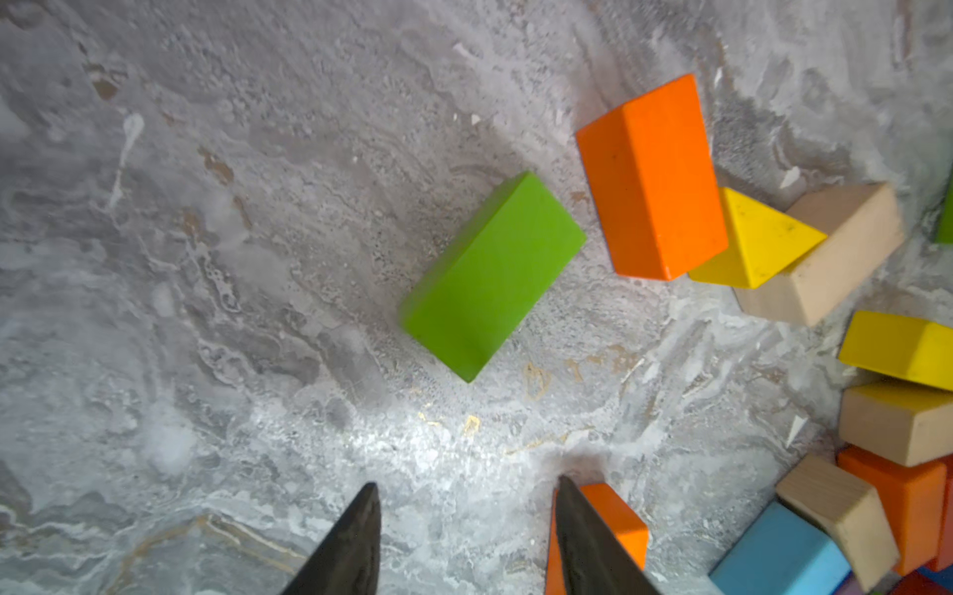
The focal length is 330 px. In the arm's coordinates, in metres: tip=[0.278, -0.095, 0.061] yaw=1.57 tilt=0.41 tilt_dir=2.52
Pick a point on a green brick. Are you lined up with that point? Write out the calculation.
Green brick: at (492, 275)
Where the gripper would land: (442, 420)
Error right in the picture ≈ 0.011 m
Error up in the picture ≈ 0.057 m
Picture right, in the arm's axes = (cos(yaw), sin(yaw)) = (cos(1.57), sin(1.57)) = (0.001, 1.000)
Picture up, in the arm's axes = (-sin(yaw), cos(yaw)) = (-1.000, 0.001)
Move = error right * picture right + error up * picture up = 0.011 * (0.001, 1.000) + 0.057 * (-1.000, 0.001) = (-0.057, 0.011) m
Target = tip + move = (0.278, -0.095) + (-0.057, 0.011) = (0.221, -0.084) m
Length of the move = sqrt((-0.057)^2 + 0.011^2) = 0.058 m
Lined up (within 0.02 m)? 0.058 >= 0.02, so no
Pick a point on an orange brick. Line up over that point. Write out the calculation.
Orange brick: at (652, 177)
Where the gripper would land: (442, 420)
Error right in the picture ≈ 0.066 m
Error up in the picture ≈ 0.087 m
Picture right, in the arm's axes = (cos(yaw), sin(yaw)) = (cos(1.57), sin(1.57)) = (0.001, 1.000)
Picture up, in the arm's axes = (-sin(yaw), cos(yaw)) = (-1.000, 0.001)
Move = error right * picture right + error up * picture up = 0.066 * (0.001, 1.000) + 0.087 * (-1.000, 0.001) = (-0.087, 0.066) m
Target = tip + move = (0.278, -0.095) + (-0.087, 0.066) = (0.191, -0.029) m
Length of the move = sqrt((-0.087)^2 + 0.066^2) = 0.109 m
Lined up before the move (within 0.02 m)? 0.109 >= 0.02, so no
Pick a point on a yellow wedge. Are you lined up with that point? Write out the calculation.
Yellow wedge: at (759, 242)
Where the gripper would land: (442, 420)
Error right in the picture ≈ 0.116 m
Error up in the picture ≈ 0.067 m
Picture right, in the arm's axes = (cos(yaw), sin(yaw)) = (cos(1.57), sin(1.57)) = (0.001, 1.000)
Picture up, in the arm's axes = (-sin(yaw), cos(yaw)) = (-1.000, 0.001)
Move = error right * picture right + error up * picture up = 0.116 * (0.001, 1.000) + 0.067 * (-1.000, 0.001) = (-0.067, 0.116) m
Target = tip + move = (0.278, -0.095) + (-0.067, 0.116) = (0.211, 0.021) m
Length of the move = sqrt((-0.067)^2 + 0.116^2) = 0.134 m
Lined up (within 0.02 m)? 0.134 >= 0.02, so no
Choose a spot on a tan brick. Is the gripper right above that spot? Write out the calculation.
Tan brick: at (830, 257)
Where the gripper would land: (442, 420)
Error right in the picture ≈ 0.154 m
Error up in the picture ≈ 0.061 m
Picture right, in the arm's axes = (cos(yaw), sin(yaw)) = (cos(1.57), sin(1.57)) = (0.001, 1.000)
Picture up, in the arm's axes = (-sin(yaw), cos(yaw)) = (-1.000, 0.001)
Move = error right * picture right + error up * picture up = 0.154 * (0.001, 1.000) + 0.061 * (-1.000, 0.001) = (-0.061, 0.154) m
Target = tip + move = (0.278, -0.095) + (-0.061, 0.154) = (0.217, 0.059) m
Length of the move = sqrt((-0.061)^2 + 0.154^2) = 0.166 m
Lined up (within 0.02 m)? 0.166 >= 0.02, so no
